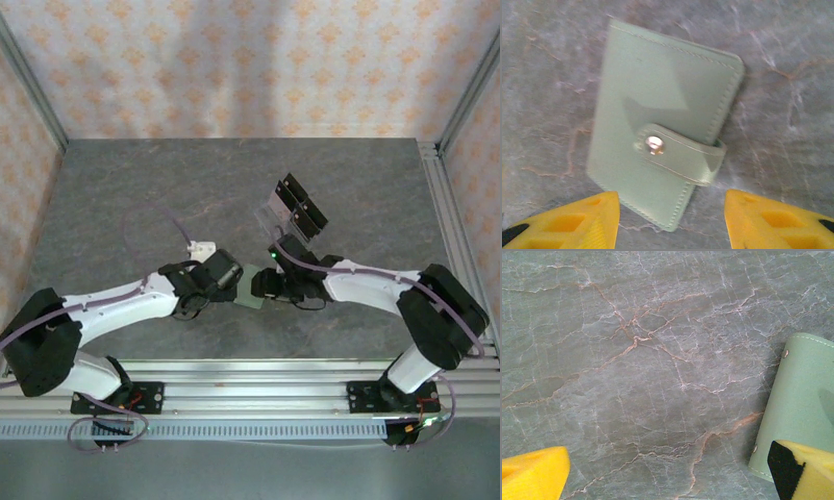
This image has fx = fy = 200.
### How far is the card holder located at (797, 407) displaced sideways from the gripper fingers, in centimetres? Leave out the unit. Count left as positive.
-9.0

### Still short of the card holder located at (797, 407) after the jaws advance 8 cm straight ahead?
No.

